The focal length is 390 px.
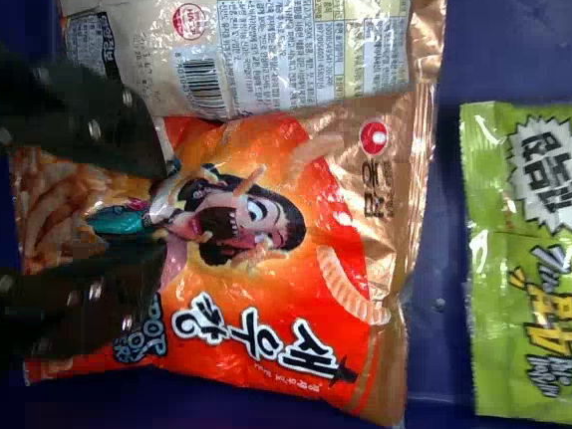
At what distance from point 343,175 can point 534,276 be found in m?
0.106

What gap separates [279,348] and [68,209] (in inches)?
4.84

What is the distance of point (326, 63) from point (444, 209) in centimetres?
10.5

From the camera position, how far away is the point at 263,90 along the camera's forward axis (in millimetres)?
179

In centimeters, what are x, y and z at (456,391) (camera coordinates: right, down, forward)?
(9.9, 10.3, 22.4)

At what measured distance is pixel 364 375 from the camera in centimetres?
19.6

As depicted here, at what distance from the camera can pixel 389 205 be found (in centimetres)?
17.8

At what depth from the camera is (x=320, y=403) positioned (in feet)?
0.721

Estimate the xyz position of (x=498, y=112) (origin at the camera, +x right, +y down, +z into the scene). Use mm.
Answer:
(106, -51, 190)

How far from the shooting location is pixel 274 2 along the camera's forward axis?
16.6 centimetres

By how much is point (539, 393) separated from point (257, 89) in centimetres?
20.6

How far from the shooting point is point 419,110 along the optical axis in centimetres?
17.6

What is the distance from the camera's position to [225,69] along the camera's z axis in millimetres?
176

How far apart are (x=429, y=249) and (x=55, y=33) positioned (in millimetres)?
253

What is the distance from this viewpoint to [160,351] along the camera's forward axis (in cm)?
20.7

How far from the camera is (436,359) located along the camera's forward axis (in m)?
0.226

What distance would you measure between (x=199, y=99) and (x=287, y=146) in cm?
4.9

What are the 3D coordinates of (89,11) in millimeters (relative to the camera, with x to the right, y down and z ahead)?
(-91, -95, 182)
